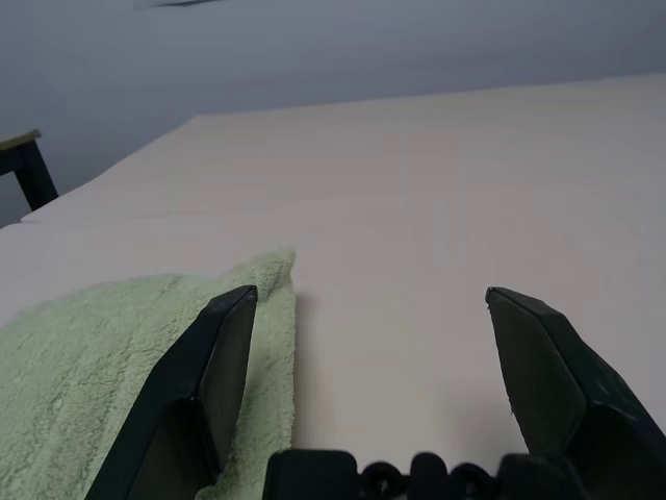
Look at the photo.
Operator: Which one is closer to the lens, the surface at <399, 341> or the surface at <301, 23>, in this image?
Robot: the surface at <399, 341>
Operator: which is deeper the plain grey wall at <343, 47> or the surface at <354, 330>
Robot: the plain grey wall at <343, 47>
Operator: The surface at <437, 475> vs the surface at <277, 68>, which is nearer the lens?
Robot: the surface at <437, 475>
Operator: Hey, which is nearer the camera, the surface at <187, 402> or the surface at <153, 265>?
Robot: the surface at <187, 402>
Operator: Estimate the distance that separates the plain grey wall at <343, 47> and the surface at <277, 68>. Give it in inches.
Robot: about 6.3 inches
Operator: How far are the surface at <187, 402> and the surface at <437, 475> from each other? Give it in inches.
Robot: about 1.8 inches
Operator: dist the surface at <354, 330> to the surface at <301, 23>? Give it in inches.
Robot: about 32.3 inches
